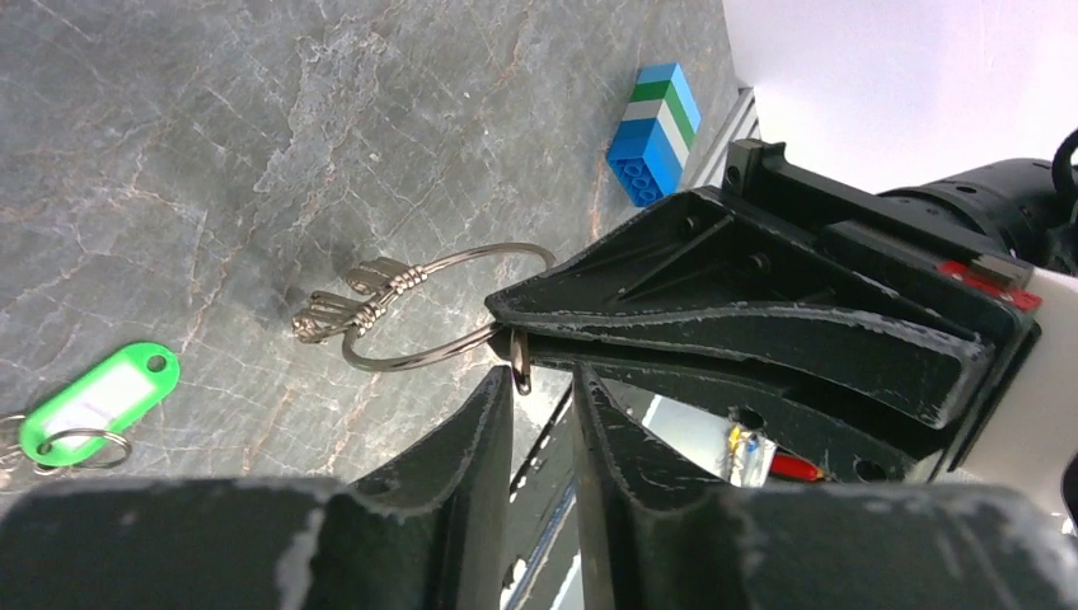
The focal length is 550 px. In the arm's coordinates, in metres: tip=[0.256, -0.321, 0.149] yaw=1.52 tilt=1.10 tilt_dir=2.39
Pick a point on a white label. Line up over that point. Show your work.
White label: at (121, 386)
Going straight down, the gripper lands at: (283, 323)
Gap right in the image ≈ -0.059 m
Gap up in the image ≈ -0.014 m
Image right, in the arm's axes = (cos(yaw), sin(yaw)) = (cos(1.52), sin(1.52)) = (0.051, 0.999)
Image up, in the arm's axes = (-sin(yaw), cos(yaw)) = (-0.999, 0.051)
Move = gap right · image right + gap up · image up = -0.059 · (0.051, 0.999) + (-0.014) · (-0.999, 0.051) = (0.011, -0.060) m
New position = tip + move = (0.256, -0.321) + (0.011, -0.060) = (0.267, -0.381) m
Distance to move = √(0.011² + (-0.060)²) = 0.061 m
Lined up before moving (within 0.02 m)? 0.061 ≥ 0.02, so no
